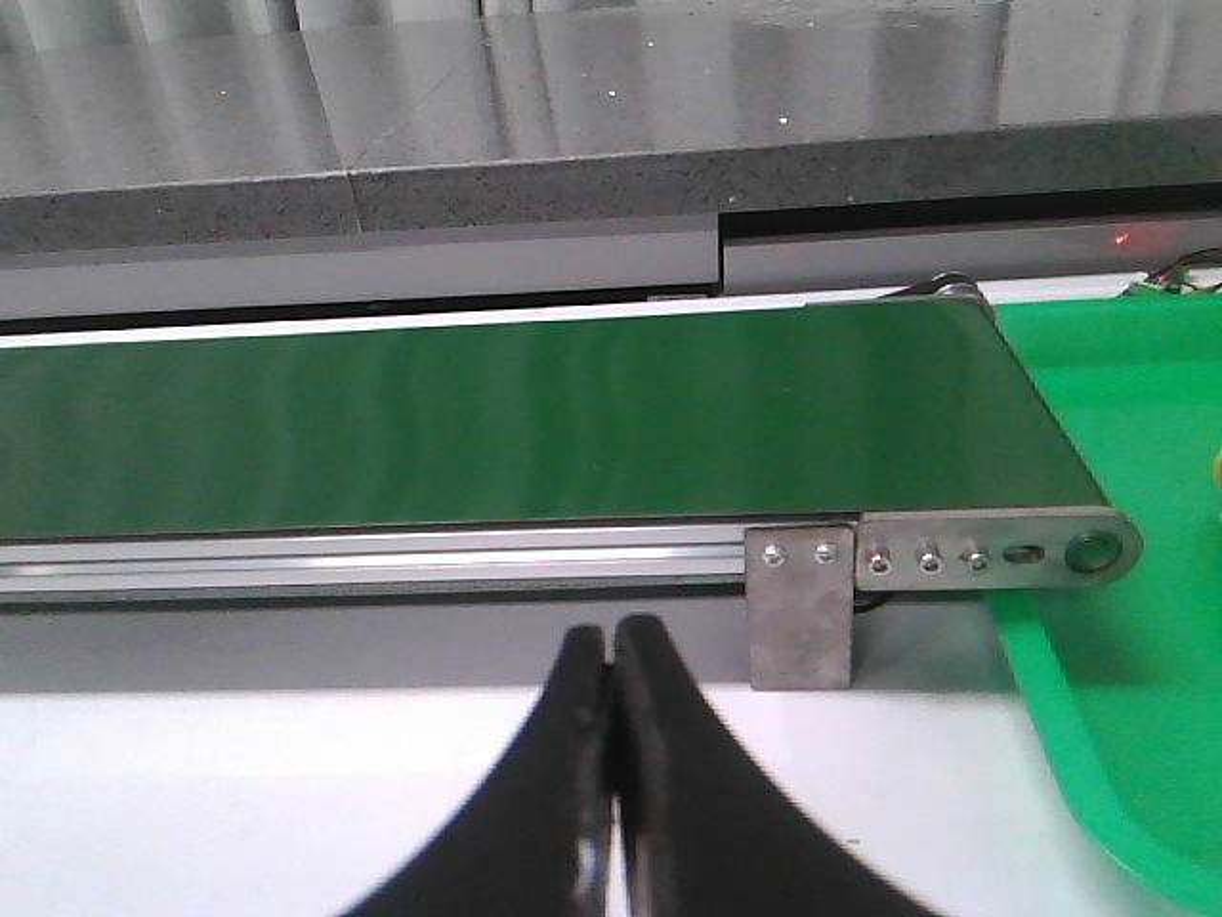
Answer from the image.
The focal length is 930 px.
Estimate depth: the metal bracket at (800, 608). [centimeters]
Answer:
30.5 centimeters
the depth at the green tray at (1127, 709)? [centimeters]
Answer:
29.9 centimeters
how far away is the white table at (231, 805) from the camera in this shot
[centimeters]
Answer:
31.2 centimeters
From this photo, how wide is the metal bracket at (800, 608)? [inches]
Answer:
1.3 inches
